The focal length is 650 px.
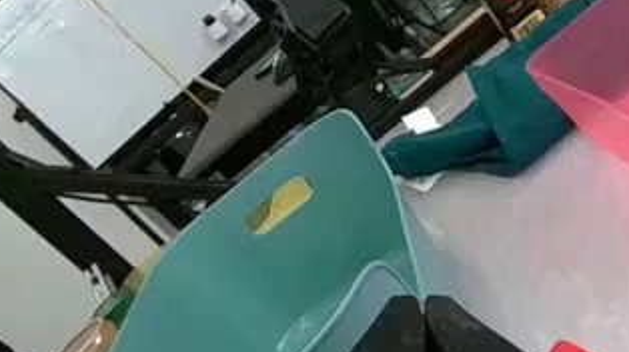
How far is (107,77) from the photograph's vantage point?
361.1 centimetres

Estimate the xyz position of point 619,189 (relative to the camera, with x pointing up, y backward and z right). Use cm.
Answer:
(-0.7, -36.9, 18.0)

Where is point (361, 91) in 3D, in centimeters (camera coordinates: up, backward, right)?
(9.8, -76.1, 5.7)

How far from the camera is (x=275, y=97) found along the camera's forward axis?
1.144 metres

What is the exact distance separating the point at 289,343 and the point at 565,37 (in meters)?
0.297

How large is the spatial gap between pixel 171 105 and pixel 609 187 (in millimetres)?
3442

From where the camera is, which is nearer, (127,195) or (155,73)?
(127,195)

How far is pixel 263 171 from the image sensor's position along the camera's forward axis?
0.479 m

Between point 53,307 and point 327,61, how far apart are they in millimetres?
3063

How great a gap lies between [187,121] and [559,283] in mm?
3452

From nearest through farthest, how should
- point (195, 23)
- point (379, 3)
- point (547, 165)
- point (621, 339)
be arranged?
point (621, 339), point (547, 165), point (379, 3), point (195, 23)

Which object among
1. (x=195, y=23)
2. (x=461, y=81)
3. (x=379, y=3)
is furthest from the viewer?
(x=195, y=23)

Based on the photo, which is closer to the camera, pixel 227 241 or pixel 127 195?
pixel 227 241

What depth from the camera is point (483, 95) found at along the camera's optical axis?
0.503m

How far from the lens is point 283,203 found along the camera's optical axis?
48.7cm

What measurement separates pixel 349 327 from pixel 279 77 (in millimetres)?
1010

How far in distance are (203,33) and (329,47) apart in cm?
301.6

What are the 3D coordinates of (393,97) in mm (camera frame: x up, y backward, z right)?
(93, -772, 95)

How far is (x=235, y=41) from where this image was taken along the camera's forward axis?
3.615 m

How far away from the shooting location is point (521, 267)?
378 millimetres

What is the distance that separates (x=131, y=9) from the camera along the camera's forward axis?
3.555 m

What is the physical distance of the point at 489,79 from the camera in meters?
0.508

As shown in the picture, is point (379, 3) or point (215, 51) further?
point (215, 51)
